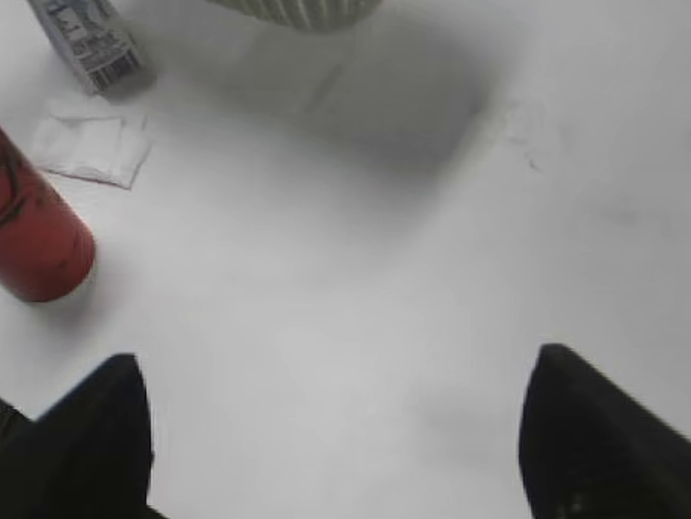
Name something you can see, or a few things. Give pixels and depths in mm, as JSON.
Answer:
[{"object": "small white tissue", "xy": [95, 142], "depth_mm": 459}]

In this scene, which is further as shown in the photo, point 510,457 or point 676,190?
point 676,190

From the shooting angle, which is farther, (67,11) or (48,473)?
(67,11)

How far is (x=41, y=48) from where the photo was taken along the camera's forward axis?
19.72 inches

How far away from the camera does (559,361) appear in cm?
11.4

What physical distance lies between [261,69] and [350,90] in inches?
2.40

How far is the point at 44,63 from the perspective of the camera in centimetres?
49.5

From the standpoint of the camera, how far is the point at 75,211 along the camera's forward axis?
0.447 metres

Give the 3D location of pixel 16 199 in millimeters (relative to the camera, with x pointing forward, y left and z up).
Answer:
(348, 153, 28)

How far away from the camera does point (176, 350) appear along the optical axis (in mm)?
405

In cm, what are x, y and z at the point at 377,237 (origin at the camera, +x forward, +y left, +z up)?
(42.1, -1.8, 1.2)

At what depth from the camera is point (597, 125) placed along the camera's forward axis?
437 mm

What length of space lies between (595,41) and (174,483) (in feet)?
1.158

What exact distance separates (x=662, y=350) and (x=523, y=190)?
11.3 cm

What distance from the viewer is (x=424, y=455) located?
36.8 cm

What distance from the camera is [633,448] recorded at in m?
0.089

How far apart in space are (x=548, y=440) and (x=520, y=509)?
10.55 inches
